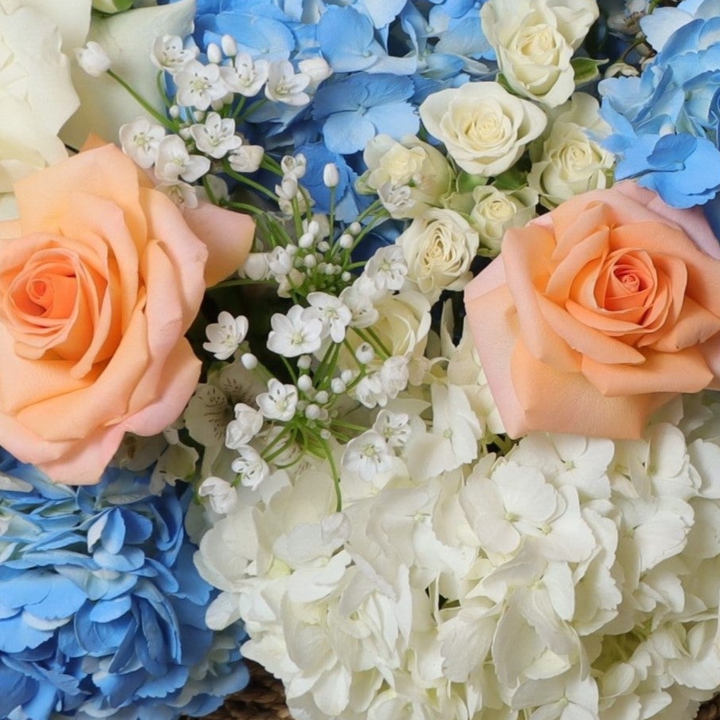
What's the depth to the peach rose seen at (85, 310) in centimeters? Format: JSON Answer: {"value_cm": 84.7}
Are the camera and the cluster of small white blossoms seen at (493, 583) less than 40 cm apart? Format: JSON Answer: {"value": false}
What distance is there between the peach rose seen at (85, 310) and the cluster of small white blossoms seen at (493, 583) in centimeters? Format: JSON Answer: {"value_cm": 15.1}
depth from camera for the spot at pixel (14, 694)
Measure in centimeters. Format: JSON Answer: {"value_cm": 90.9}
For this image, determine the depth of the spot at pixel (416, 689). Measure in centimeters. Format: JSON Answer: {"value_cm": 88.6}
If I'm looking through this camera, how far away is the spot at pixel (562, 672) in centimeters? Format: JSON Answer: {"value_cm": 88.1}
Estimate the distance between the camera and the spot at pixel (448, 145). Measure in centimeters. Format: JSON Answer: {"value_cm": 90.1}
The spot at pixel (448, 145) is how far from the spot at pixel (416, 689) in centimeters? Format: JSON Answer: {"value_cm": 17.2}
